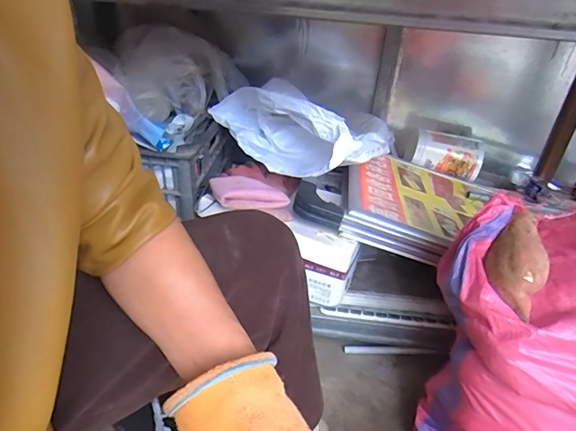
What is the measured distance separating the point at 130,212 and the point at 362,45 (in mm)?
1065

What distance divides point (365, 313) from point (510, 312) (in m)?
0.340

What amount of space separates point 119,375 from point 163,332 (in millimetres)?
97

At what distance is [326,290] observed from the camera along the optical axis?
0.767m

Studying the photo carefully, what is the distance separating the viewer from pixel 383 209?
0.789m

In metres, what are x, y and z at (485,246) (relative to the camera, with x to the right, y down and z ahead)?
(0.276, 0.043, 0.573)

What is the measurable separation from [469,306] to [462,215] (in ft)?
1.338

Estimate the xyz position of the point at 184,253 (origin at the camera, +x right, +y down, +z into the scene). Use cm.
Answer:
(-9.0, 3.3, 36.2)

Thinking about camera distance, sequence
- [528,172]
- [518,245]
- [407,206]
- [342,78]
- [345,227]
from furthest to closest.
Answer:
[342,78] > [528,172] > [407,206] > [345,227] > [518,245]

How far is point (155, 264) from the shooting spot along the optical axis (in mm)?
350

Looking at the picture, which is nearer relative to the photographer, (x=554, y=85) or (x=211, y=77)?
(x=211, y=77)

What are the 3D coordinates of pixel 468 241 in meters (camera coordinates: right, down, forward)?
(0.257, 0.037, 0.582)

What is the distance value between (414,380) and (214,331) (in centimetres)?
69.5

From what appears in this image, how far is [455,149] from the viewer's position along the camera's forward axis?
1.116 metres

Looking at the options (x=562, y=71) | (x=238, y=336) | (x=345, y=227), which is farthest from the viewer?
(x=562, y=71)

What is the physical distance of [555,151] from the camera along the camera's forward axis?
1.370 meters

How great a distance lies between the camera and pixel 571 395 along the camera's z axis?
48.2 cm

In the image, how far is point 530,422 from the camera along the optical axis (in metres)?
0.516

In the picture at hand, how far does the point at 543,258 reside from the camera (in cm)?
53.0

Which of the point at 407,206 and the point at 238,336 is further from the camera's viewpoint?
the point at 407,206

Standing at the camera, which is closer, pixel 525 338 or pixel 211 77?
pixel 525 338

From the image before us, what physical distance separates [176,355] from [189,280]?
5.9 cm

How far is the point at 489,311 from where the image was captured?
51.9cm
